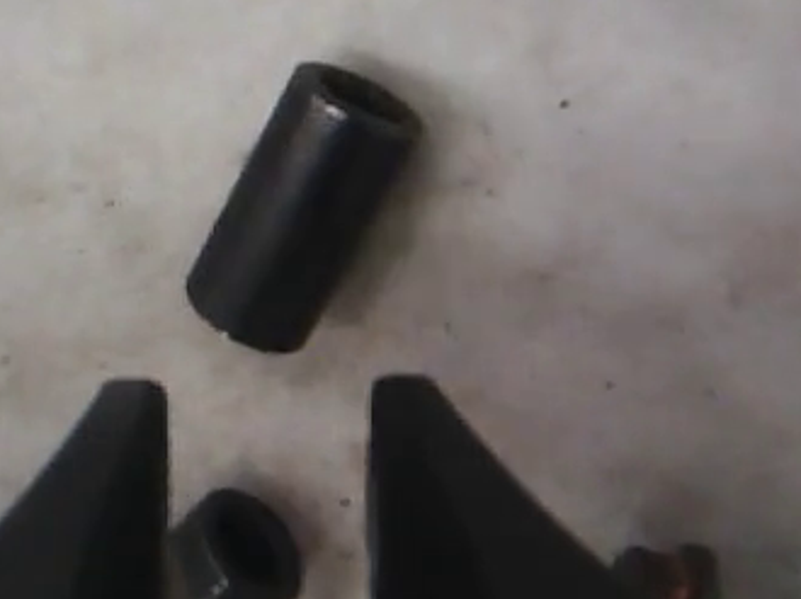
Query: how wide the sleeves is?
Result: 1.7 cm
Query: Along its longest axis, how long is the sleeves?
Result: 3.7 cm
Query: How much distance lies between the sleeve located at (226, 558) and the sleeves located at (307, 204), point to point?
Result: 5.0 cm
